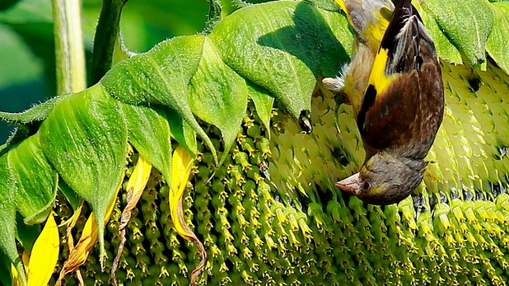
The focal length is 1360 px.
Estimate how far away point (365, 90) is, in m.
0.56
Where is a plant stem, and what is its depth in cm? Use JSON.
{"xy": [67, 23], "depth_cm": 72.8}
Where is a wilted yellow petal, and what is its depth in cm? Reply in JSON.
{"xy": [178, 209], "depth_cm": 55.3}
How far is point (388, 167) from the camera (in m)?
0.56
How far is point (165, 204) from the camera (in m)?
0.57
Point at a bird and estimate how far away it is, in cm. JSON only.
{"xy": [380, 70], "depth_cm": 58.5}
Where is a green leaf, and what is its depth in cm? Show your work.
Pixel: (88, 147)
Endpoints: (78, 93), (103, 255)
Span in pixels = sqrt((103 - 78)^2 + (255 - 93)^2) = 164 px
Actual span: about 6.5 cm
Distance = focal length * actual span / span in pixels = 1360 * 6.5 / 164 = 53.9 cm
